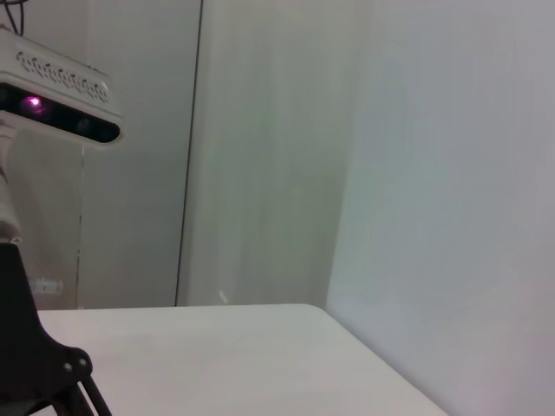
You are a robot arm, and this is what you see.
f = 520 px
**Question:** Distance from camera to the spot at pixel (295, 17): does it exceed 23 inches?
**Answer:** Yes

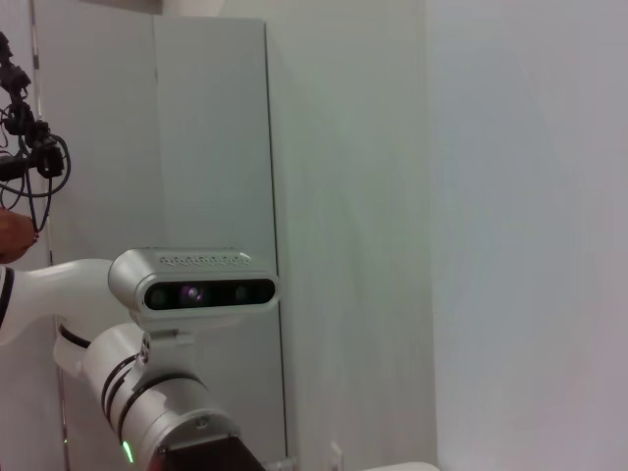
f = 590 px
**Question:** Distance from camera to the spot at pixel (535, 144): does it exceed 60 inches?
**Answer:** No

